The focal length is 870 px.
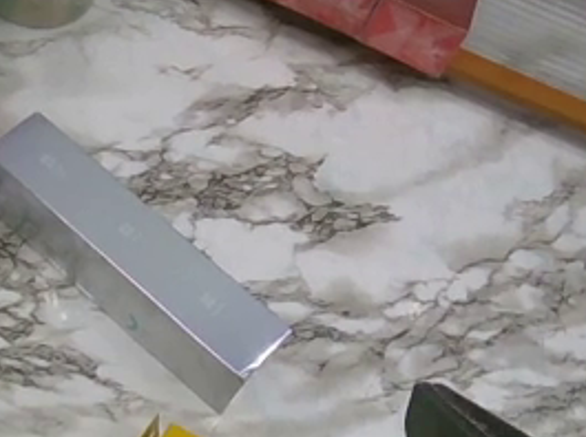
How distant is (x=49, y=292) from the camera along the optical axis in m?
0.425

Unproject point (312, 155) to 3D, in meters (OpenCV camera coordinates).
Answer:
(0.011, -0.037, 0.529)

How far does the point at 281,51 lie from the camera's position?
1.857 feet

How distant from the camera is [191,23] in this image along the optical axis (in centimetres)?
55.5

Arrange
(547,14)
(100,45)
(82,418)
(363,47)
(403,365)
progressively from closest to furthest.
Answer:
(82,418) < (403,365) < (100,45) < (363,47) < (547,14)

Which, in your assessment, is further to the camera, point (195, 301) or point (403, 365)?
point (403, 365)

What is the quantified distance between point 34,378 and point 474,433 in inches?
12.66

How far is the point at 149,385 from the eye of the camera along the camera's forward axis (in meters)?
0.417

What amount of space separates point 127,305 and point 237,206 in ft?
0.347

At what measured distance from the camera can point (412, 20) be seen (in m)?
0.534

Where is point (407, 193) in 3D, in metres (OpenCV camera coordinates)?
(0.068, -0.014, 0.537)

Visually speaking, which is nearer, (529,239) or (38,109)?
(38,109)

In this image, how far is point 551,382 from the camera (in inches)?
19.55

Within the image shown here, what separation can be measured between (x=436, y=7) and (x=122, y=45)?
18.8 cm

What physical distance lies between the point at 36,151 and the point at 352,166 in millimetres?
199

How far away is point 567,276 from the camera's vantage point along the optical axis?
0.544 meters

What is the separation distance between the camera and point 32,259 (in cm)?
43.2

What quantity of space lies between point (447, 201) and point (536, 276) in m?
0.069

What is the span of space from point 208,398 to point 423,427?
0.945 feet

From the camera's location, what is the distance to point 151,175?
483 mm

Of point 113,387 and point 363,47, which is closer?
point 113,387

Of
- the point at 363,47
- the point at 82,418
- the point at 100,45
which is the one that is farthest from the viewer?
the point at 363,47

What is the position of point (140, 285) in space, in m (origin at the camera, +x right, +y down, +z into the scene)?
(-0.071, 0.031, 0.396)
